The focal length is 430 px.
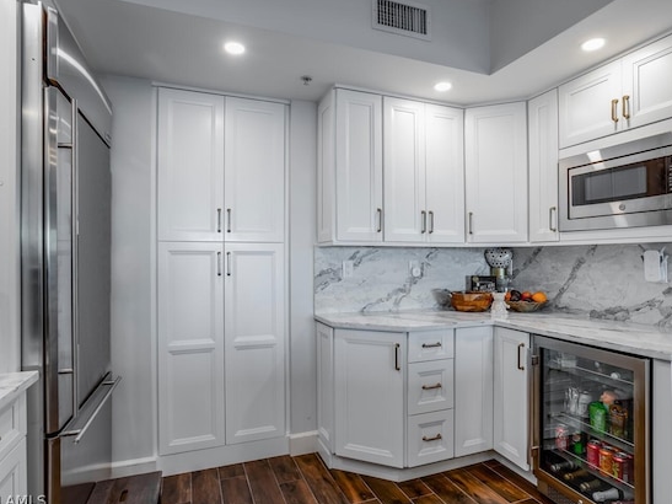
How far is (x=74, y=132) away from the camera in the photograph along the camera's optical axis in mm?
1652

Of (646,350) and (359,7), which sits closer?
(646,350)

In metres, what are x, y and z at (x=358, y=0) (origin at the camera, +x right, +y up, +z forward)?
(0.12, 1.29, 2.18)

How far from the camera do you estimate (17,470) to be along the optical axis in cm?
128

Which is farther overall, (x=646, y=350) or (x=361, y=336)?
(x=361, y=336)

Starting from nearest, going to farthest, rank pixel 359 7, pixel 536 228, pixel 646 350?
pixel 646 350
pixel 359 7
pixel 536 228

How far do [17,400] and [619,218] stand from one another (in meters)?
2.63

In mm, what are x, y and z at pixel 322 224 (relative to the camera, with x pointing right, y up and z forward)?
(-86, 182, 2815)

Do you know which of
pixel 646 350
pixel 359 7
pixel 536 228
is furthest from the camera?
pixel 536 228

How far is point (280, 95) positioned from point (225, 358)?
1734mm

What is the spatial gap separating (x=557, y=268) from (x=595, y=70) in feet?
4.27

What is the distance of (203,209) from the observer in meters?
2.68

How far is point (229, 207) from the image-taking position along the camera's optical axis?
2733mm

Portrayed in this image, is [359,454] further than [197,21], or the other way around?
[359,454]

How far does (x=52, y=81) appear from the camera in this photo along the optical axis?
4.82ft

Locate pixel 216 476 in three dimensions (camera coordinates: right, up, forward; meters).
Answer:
(-0.71, -1.34, 2.57)

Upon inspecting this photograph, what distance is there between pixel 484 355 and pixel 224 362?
1.62 meters

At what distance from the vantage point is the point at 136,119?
257cm

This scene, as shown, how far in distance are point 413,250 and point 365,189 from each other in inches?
28.3

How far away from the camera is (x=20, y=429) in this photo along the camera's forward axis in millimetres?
1299

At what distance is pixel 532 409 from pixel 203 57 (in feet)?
8.55

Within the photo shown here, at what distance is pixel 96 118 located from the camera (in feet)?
6.78

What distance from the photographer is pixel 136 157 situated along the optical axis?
256 centimetres
